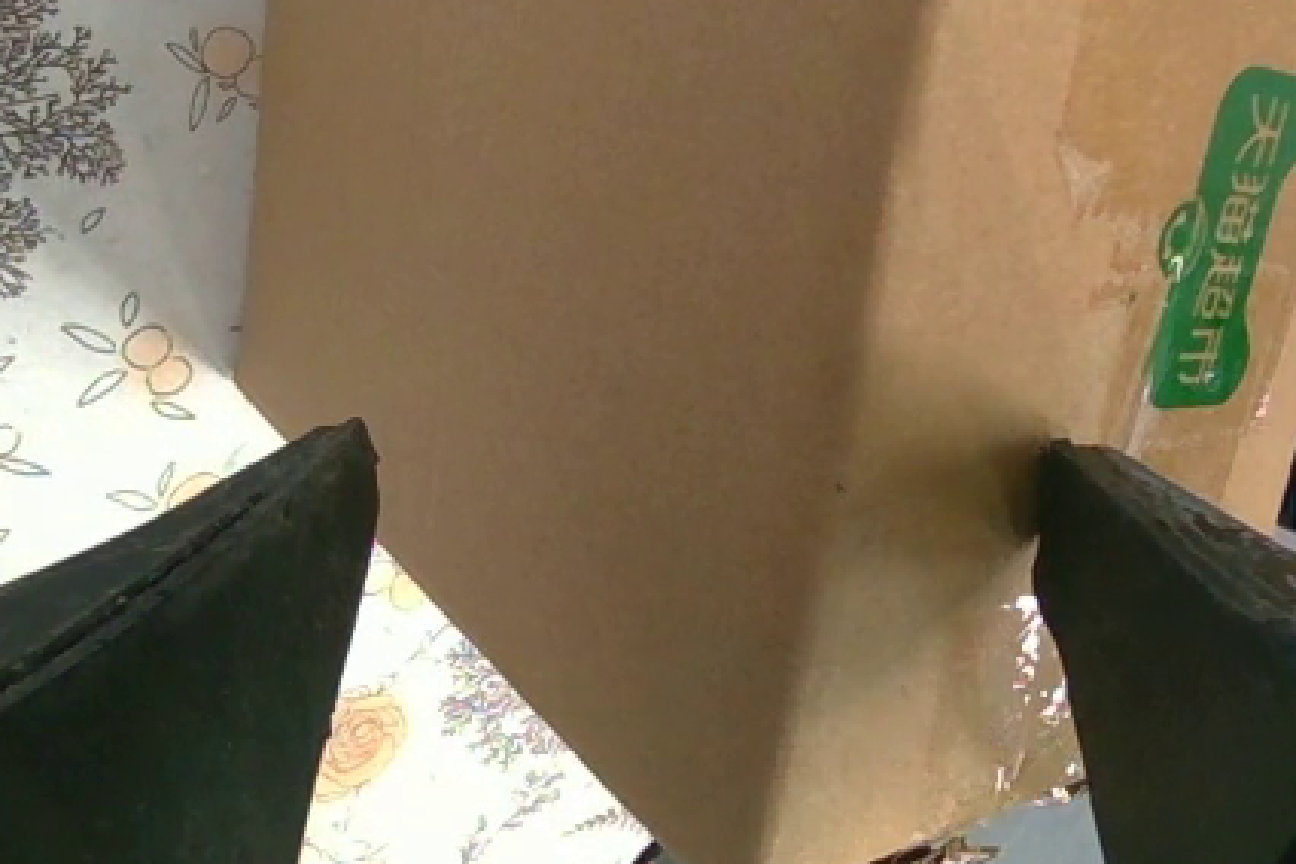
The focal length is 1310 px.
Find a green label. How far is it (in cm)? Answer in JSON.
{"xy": [1270, 104], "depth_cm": 15.5}
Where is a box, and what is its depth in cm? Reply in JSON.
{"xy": [819, 120], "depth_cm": 12.4}
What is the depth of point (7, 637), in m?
0.086
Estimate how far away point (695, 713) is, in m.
0.141
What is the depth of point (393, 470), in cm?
20.0
